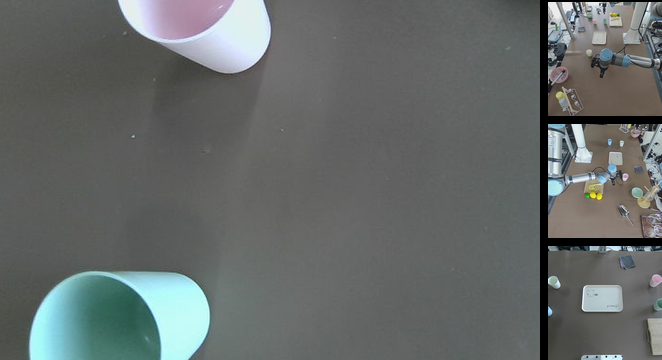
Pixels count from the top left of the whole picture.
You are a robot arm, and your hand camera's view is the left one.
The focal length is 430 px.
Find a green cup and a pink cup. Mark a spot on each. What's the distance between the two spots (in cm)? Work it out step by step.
Green cup: pixel (114, 332), depth ≈ 27.3 cm
Pink cup: pixel (197, 7), depth ≈ 30.0 cm
Difference across the image ≈ 22.1 cm
Depth difference = 30.0 − 27.3 = 2.7 cm
Distance = √(difference across the image² + depth difference²) = √(22.1² + 2.7²) = 22.3 cm
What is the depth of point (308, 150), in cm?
28.9
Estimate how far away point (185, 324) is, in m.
0.25
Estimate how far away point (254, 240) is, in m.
0.29
